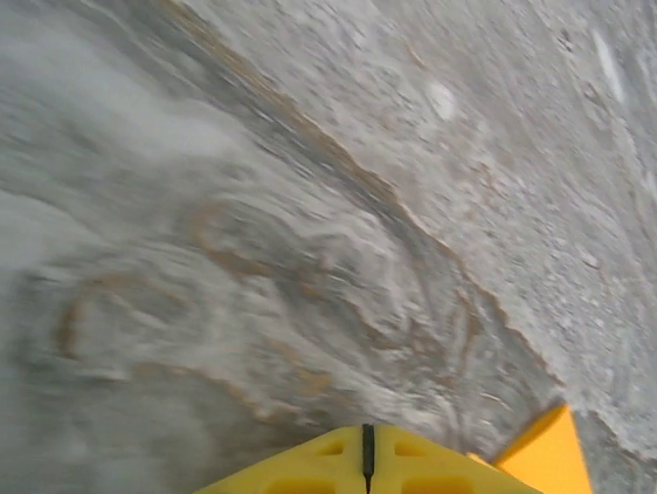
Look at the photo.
(1) How far is it, along the gripper's heading, from the fingertips to the paper at column 554, row 470? Measure in m. Tell me briefly.
Solution: Something like 0.032 m.
(2) Is the paper at column 554, row 470 leftward or rightward of the gripper? Tell me briefly.
Solution: Easy: right.
(3) Vertical misalignment, gripper frame, to the paper at column 554, row 470: how much and which way? Measure in m. Tell me briefly.
Solution: The paper at column 554, row 470 is 0.040 m down.
